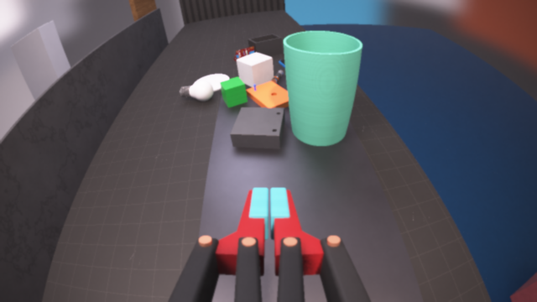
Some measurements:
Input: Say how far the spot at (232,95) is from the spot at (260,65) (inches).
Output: 4.2 in.
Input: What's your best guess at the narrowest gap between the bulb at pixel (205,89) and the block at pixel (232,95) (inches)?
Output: 0.8 in.
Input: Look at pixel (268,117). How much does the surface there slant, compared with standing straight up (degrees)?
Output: 90°.
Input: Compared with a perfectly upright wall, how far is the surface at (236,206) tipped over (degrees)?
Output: 90°.
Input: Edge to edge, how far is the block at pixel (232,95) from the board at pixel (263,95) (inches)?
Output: 0.4 in.
